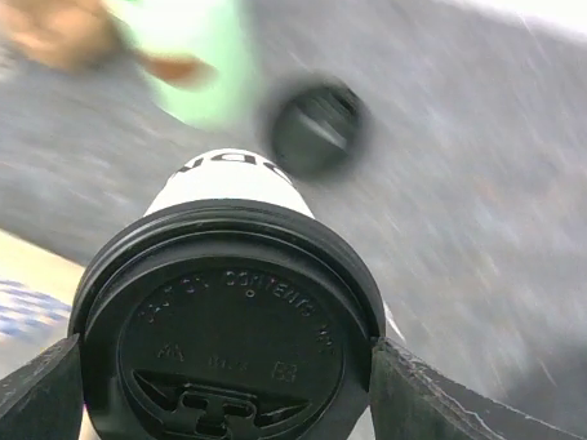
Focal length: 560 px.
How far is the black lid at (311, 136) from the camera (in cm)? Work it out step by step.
Physical size ≈ 9.3 cm
Edges: (296, 176), (334, 81)
Size in pixels = sqrt((334 - 296)^2 + (176 - 81)^2) = 102 px
Depth = focal length * physical size / size in pixels = 560 * 9.3 / 102 = 51.1 cm
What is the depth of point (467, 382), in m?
0.457
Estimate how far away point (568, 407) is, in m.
0.412
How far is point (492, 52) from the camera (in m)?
0.529
